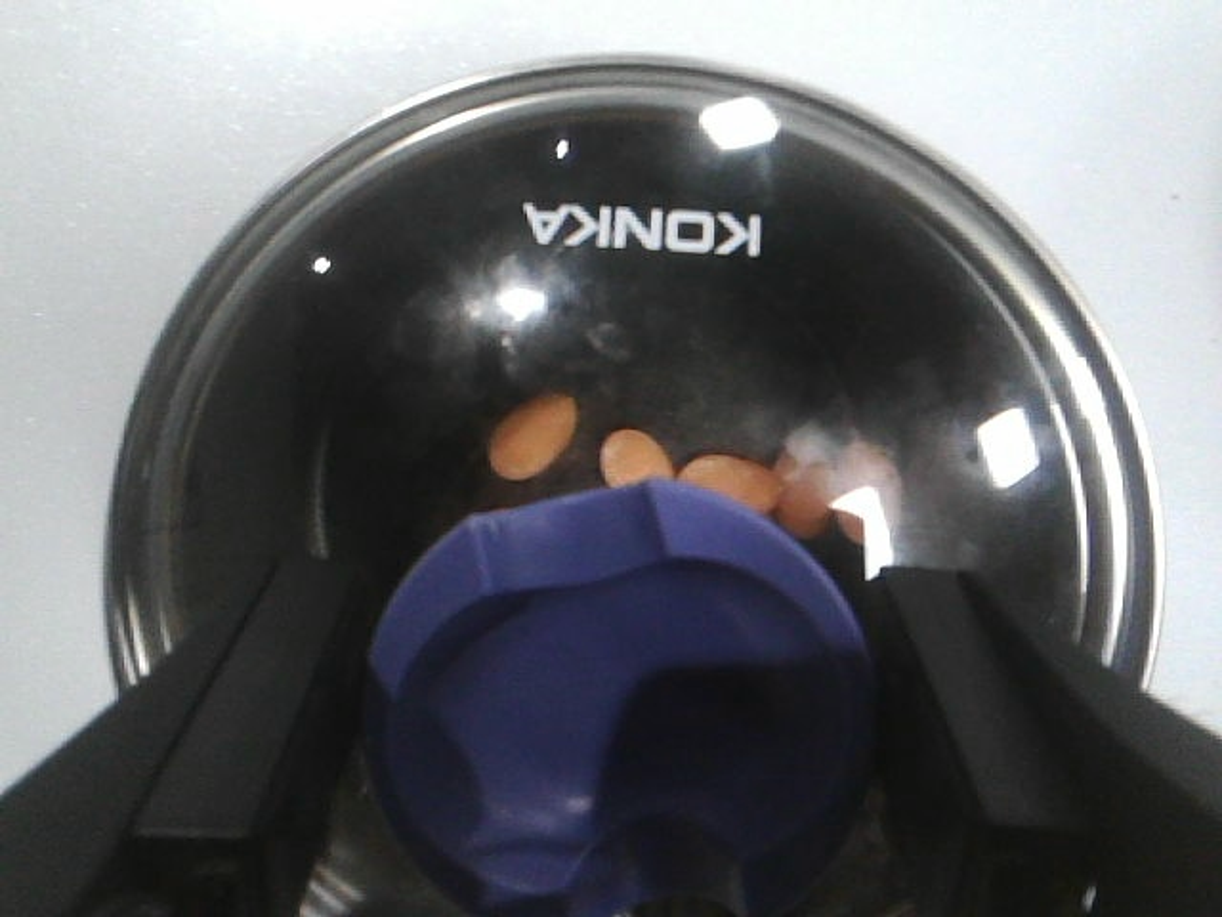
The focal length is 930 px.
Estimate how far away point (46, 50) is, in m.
0.236
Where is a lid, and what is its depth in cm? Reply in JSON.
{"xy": [592, 214], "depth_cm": 17.6}
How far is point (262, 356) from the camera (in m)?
0.167
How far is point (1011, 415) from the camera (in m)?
0.162
